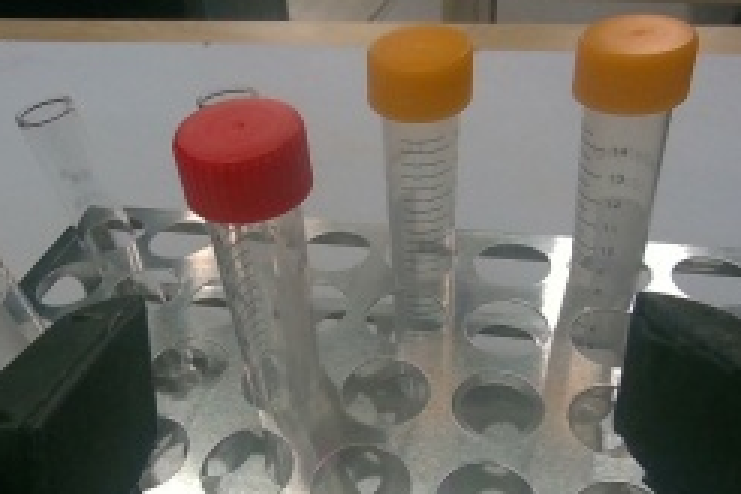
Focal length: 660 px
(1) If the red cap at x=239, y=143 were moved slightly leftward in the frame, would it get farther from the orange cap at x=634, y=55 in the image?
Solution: yes
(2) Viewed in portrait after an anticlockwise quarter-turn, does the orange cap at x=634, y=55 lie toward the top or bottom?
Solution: top
